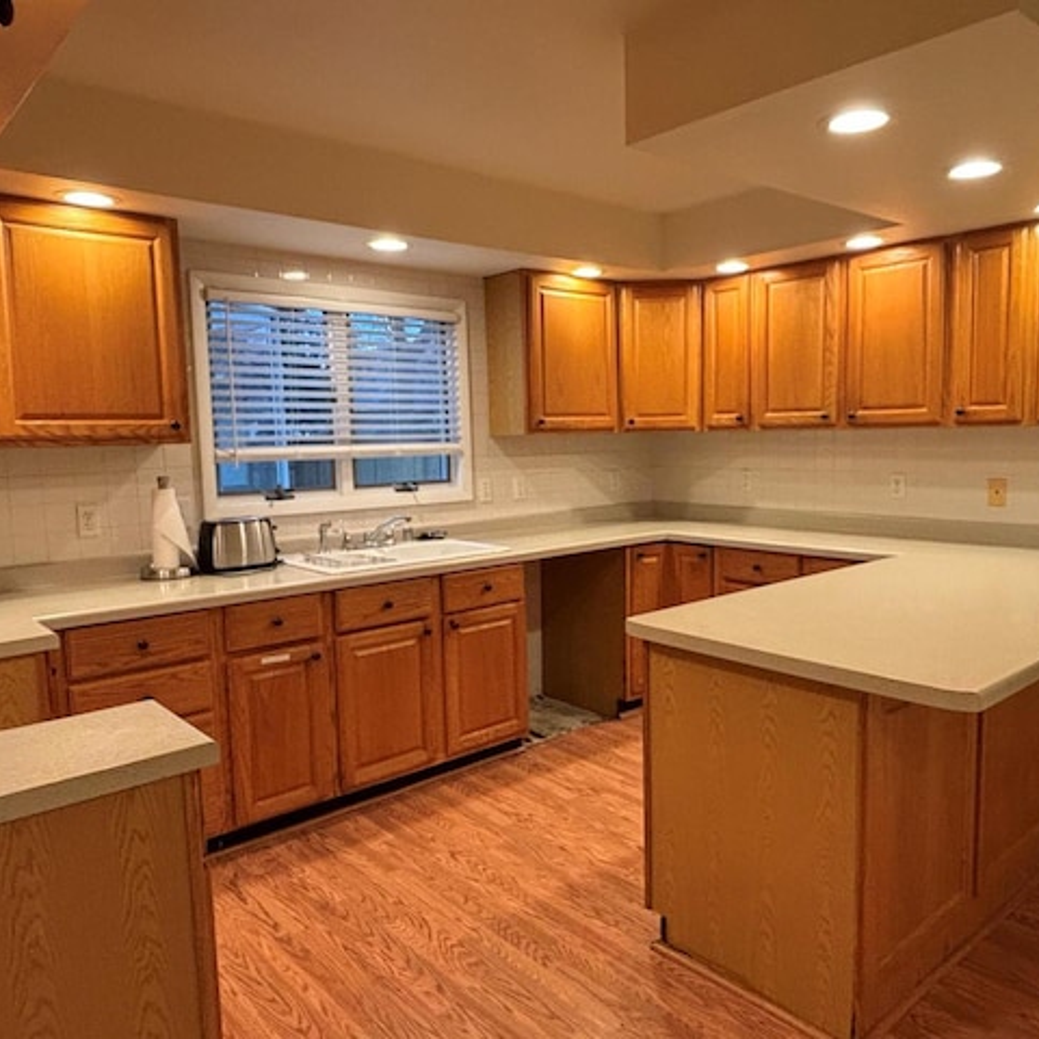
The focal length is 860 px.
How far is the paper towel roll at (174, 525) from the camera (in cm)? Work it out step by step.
Edge pixels: (166, 475), (166, 574)
Actual size ≈ 34.6 cm
Apparent size = 574 − 475 = 99 px
Depth = focal length × actual size / apparent size = 860 × 34.6 / 99 = 300.6 cm
